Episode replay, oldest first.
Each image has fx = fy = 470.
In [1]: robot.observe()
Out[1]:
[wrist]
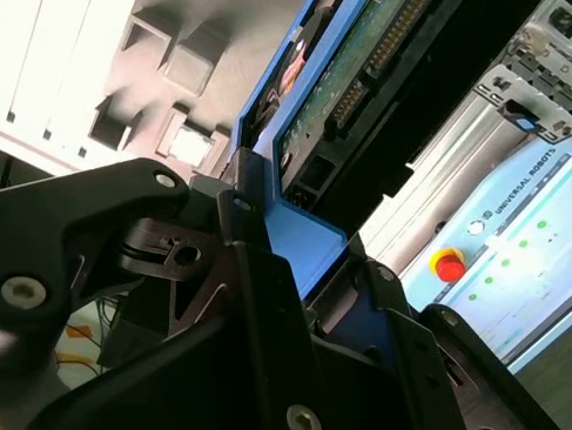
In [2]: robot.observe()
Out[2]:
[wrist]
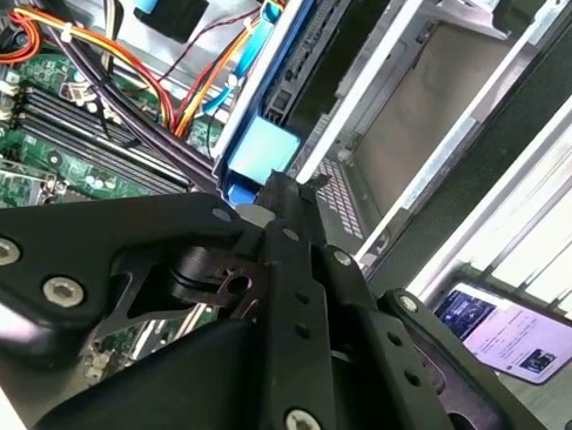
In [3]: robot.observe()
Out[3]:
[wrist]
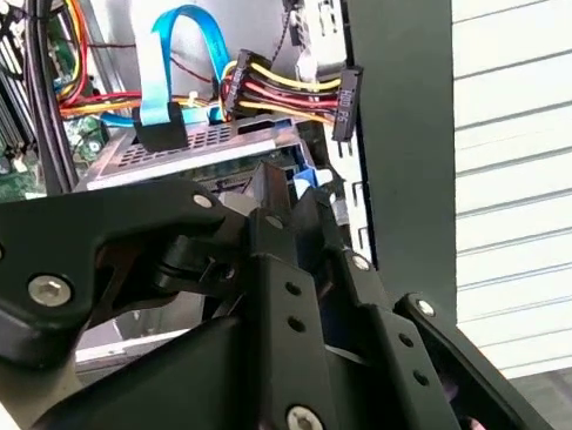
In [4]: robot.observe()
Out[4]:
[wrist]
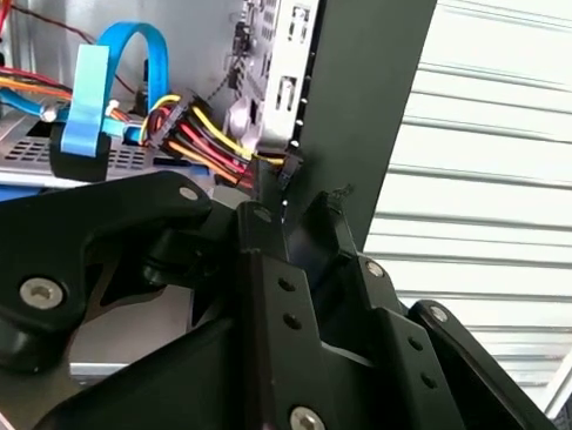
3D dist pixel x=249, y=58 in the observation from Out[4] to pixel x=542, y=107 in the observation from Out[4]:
24.4 cm.
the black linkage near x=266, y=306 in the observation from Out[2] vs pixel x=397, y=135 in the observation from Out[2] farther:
Pixel x=397, y=135 in the observation from Out[2].
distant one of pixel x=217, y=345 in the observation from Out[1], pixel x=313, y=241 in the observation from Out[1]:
Pixel x=313, y=241 in the observation from Out[1].
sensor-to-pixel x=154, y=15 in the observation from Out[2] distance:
30.5 cm.
